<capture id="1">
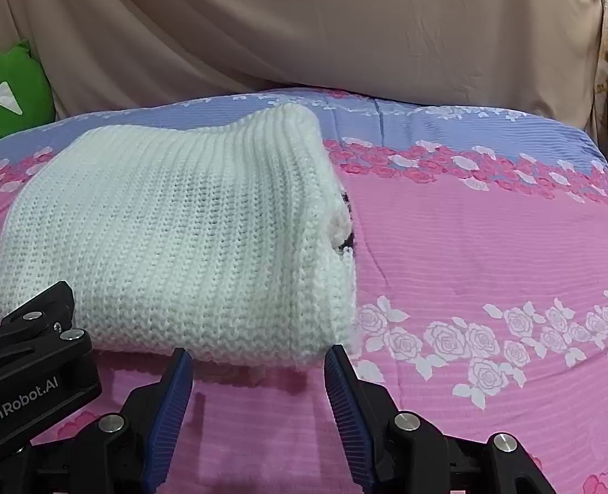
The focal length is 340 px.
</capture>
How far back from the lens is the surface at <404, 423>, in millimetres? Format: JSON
{"estimate_mm": 76}
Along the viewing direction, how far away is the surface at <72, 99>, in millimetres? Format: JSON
{"estimate_mm": 548}
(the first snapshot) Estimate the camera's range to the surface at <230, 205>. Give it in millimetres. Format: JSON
{"estimate_mm": 161}
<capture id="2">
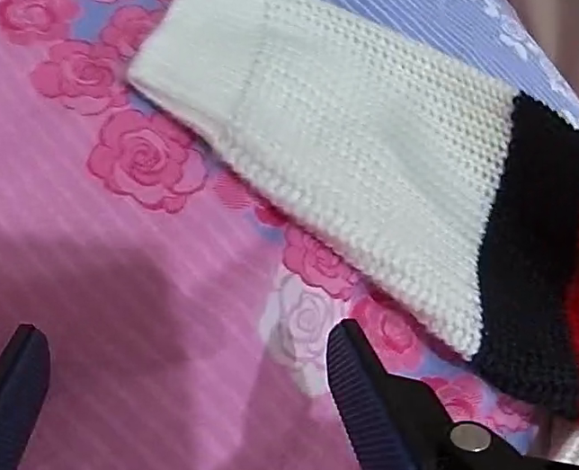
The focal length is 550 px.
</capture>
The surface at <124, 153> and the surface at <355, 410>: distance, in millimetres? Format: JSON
{"estimate_mm": 98}
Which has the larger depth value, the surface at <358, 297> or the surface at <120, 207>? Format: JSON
{"estimate": "surface at <358, 297>"}
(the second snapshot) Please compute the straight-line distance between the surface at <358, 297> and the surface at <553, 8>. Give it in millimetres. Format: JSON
{"estimate_mm": 364}
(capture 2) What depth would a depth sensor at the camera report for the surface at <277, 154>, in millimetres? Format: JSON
{"estimate_mm": 172}
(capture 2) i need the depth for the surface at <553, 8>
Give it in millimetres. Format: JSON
{"estimate_mm": 398}
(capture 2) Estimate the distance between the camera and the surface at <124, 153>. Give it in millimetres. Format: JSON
{"estimate_mm": 156}
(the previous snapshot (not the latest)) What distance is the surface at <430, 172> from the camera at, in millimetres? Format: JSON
{"estimate_mm": 357}
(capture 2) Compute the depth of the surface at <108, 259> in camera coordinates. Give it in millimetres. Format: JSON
{"estimate_mm": 138}
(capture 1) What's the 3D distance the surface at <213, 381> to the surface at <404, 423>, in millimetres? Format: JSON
{"estimate_mm": 104}
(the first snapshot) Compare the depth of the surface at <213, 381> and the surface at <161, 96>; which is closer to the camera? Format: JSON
{"estimate": "surface at <213, 381>"}
